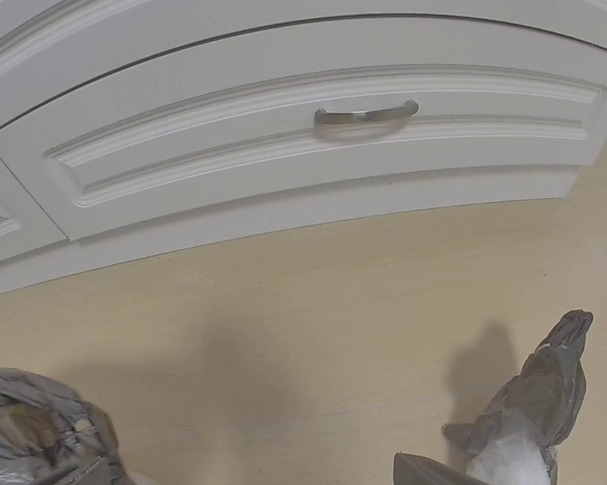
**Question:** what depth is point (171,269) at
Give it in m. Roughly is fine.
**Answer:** Maybe 0.42 metres.

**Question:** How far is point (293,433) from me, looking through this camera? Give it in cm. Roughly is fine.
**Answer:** Estimated at 27 centimetres.

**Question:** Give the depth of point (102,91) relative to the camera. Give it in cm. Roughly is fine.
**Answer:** Maybe 25 centimetres.

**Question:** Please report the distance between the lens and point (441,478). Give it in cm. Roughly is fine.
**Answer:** Estimated at 7 centimetres.

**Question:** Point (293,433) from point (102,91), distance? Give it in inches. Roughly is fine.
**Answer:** Roughly 15 inches.

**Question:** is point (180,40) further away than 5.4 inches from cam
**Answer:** yes

